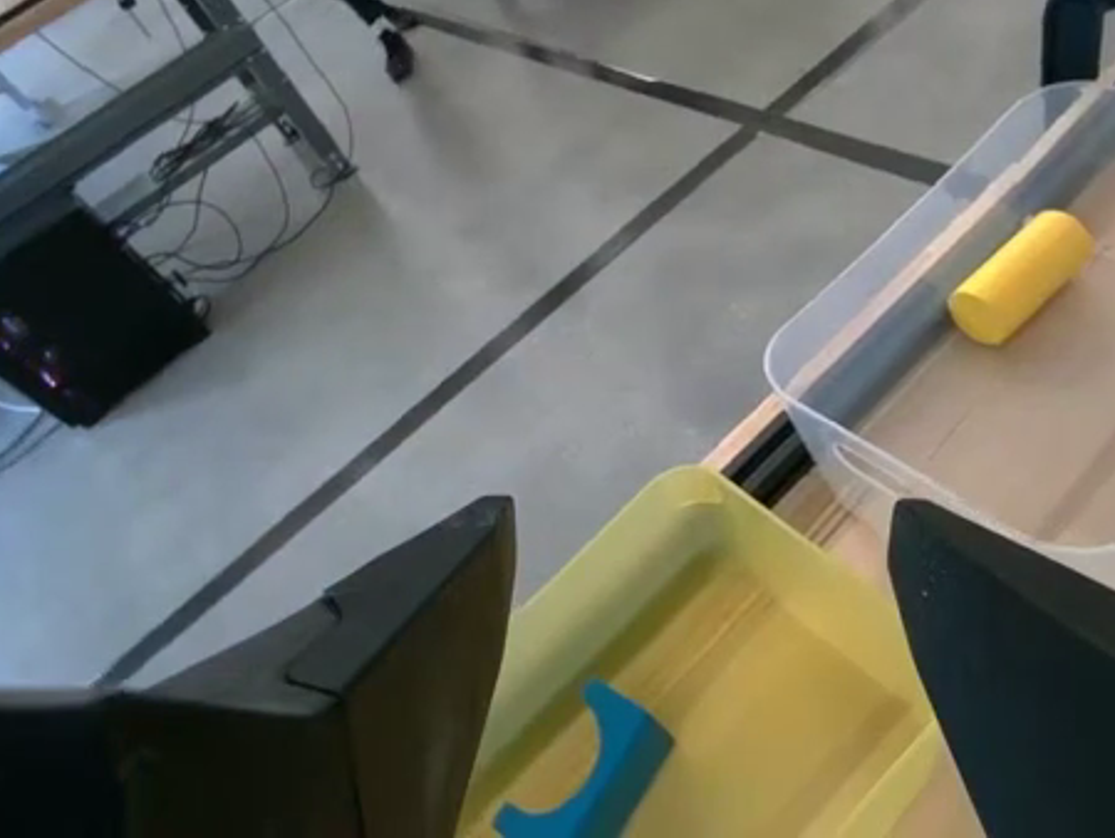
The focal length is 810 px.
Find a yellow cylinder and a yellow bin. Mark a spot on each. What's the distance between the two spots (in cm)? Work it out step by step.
Yellow cylinder: pixel (1044, 254), depth ≈ 34.9 cm
Yellow bin: pixel (702, 611), depth ≈ 32.9 cm
Offset in the image plane ≈ 21.3 cm
Depth offset = 34.9 − 32.9 = 2.0 cm
Distance = √(offset in the image plane² + depth offset²) = √(21.3² + 2.0²) = 21.4 cm
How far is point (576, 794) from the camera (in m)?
0.272
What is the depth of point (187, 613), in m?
1.720
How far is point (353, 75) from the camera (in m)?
3.409
